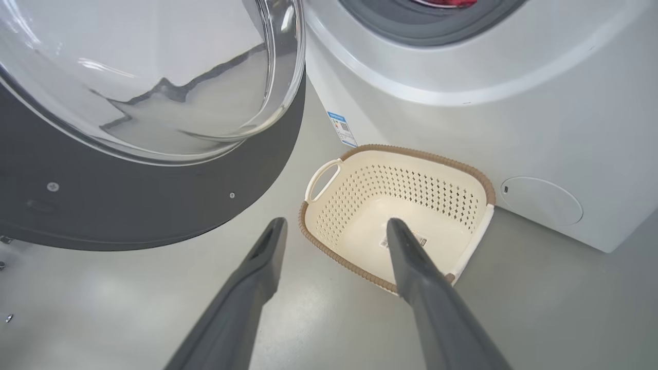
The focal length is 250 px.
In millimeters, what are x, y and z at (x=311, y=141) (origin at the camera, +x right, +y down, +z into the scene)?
(-51, -135, 787)

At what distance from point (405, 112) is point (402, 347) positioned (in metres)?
0.357

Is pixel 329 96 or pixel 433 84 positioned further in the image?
pixel 329 96

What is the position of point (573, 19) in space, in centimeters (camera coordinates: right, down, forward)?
(19.8, -13.3, 19.1)

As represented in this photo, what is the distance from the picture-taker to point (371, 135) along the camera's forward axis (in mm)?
538

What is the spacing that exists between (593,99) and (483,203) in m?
0.165

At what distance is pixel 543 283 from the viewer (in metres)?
0.346

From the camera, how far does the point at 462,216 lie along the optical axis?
1.361 ft

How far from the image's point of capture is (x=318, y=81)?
0.525 meters

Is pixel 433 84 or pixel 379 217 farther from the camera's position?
pixel 379 217

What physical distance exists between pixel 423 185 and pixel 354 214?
6.18 inches

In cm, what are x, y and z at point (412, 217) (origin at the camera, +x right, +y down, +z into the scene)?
(16.2, 6.3, 48.5)

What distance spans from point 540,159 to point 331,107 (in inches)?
15.81

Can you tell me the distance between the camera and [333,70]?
1.513 feet

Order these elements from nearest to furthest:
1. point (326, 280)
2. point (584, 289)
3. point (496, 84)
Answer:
point (496, 84), point (584, 289), point (326, 280)

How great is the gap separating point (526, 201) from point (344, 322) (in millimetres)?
336

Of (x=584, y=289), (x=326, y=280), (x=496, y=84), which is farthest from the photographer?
(x=326, y=280)

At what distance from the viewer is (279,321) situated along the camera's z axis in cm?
46.6

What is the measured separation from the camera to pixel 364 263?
18.51 inches

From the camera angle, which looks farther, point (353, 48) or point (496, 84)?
point (353, 48)

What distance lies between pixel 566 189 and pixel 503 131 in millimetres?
102

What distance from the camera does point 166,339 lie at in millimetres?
543

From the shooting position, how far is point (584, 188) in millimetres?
274
